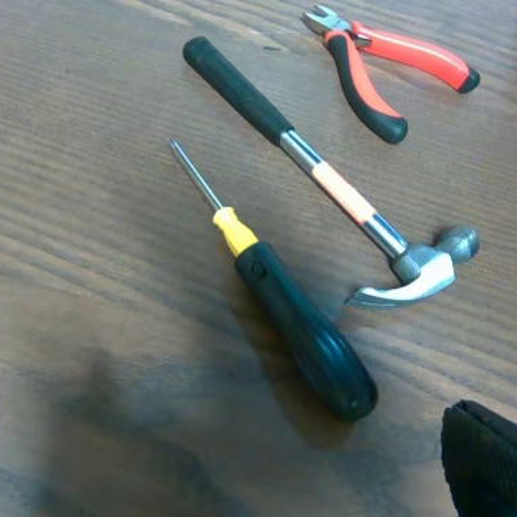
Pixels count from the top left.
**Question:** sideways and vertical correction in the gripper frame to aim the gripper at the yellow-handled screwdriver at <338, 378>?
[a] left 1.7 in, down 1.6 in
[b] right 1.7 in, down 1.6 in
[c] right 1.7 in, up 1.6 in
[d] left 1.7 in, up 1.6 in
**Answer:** b

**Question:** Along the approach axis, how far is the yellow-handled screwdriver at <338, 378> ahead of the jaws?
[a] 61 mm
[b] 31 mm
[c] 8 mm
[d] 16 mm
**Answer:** a

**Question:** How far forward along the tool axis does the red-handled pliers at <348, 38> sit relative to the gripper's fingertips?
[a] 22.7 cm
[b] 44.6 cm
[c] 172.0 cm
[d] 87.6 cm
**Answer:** a

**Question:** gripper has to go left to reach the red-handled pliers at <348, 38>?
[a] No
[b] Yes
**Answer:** a

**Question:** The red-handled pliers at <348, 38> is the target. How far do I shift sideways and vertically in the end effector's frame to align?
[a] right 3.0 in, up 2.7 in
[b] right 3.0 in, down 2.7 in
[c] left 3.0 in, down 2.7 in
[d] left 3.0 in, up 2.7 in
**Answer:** a

